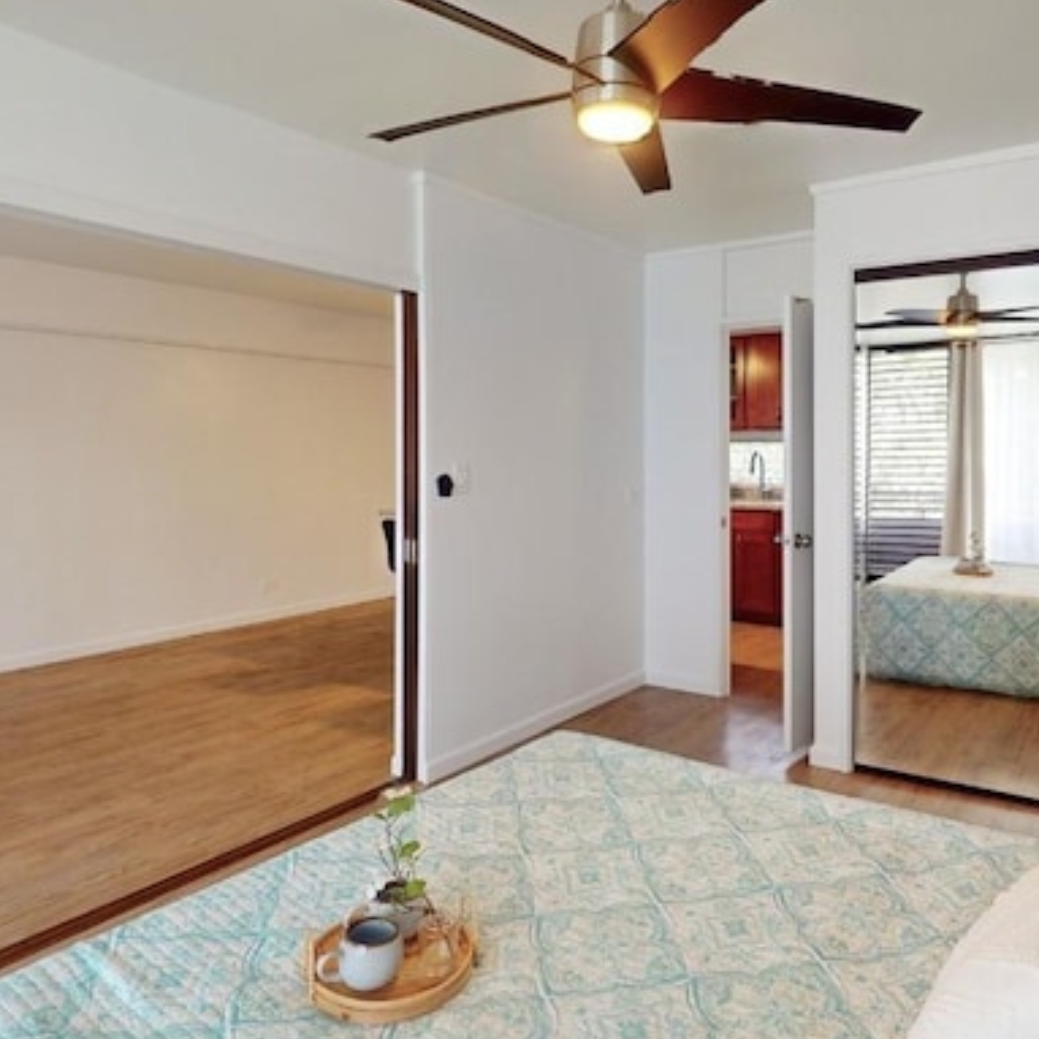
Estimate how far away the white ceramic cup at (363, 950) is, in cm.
138.4
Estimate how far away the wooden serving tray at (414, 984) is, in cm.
139.3
